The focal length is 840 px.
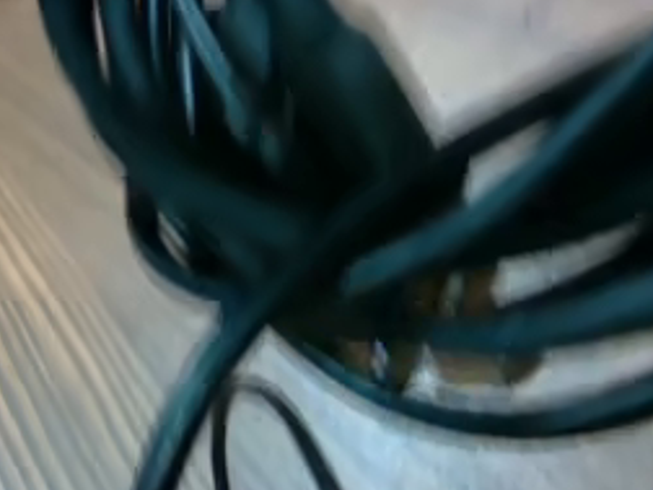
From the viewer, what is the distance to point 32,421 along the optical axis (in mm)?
301

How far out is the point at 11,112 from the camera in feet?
1.43

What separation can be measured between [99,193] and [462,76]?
0.16 m

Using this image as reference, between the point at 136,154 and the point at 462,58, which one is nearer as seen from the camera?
the point at 136,154

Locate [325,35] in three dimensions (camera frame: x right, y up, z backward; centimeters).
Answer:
(0.0, 2.0, -8.3)

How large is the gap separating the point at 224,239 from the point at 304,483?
181 mm

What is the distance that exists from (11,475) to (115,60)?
0.25 m

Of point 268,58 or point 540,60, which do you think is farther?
point 540,60

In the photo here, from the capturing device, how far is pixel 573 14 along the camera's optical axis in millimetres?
314

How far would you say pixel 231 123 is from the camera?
3.33 inches

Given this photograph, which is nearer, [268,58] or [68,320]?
[268,58]

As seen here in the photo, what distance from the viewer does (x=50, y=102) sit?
0.42 meters

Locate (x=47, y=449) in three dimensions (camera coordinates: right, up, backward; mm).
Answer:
(-100, -75, -290)

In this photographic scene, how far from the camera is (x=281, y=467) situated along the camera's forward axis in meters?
0.25

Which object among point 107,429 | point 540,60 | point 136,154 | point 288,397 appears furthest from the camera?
point 540,60

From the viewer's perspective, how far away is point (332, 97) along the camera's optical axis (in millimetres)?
82

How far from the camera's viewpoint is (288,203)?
8.1 centimetres

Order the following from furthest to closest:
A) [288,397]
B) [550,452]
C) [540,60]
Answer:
[540,60] → [288,397] → [550,452]

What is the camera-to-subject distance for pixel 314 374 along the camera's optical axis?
0.27 metres

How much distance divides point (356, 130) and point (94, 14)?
30 millimetres

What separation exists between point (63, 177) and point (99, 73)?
0.31 m

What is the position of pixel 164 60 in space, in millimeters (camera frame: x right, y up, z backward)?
(-17, 19, -85)
